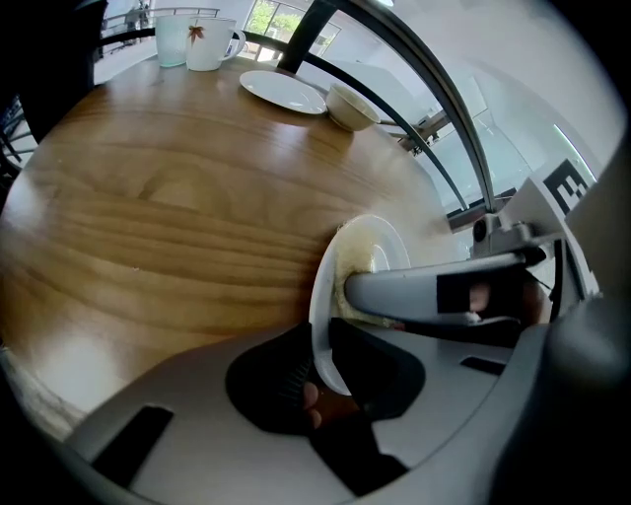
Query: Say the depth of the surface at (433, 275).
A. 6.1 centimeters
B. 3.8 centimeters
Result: A
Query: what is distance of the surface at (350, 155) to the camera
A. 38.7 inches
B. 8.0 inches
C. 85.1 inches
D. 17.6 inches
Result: B
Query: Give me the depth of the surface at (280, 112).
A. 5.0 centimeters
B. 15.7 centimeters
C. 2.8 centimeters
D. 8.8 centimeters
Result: B
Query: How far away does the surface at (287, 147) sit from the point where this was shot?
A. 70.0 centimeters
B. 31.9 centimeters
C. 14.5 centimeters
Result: C
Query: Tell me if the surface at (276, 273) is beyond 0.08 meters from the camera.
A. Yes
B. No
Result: A
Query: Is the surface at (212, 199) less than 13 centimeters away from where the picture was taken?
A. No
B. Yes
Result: B
